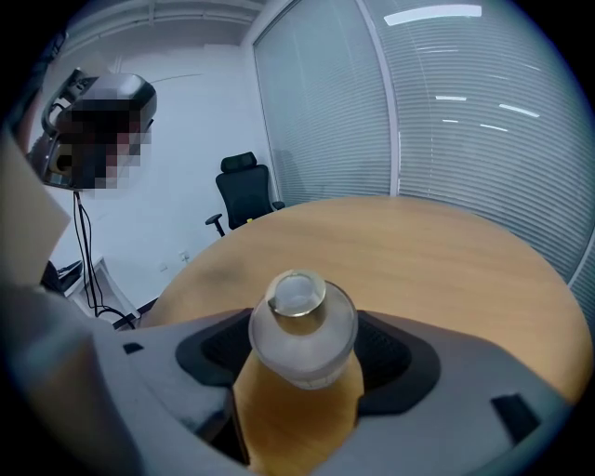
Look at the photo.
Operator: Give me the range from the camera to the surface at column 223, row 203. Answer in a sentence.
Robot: Judging by eye, the surface at column 223, row 203 is 1324 mm from the camera.
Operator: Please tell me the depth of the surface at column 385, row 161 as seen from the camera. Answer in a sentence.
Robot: The surface at column 385, row 161 has a depth from the camera of 590 mm.
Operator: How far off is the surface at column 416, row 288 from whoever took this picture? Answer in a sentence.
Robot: In camera coordinates, the surface at column 416, row 288 has a depth of 155 mm.
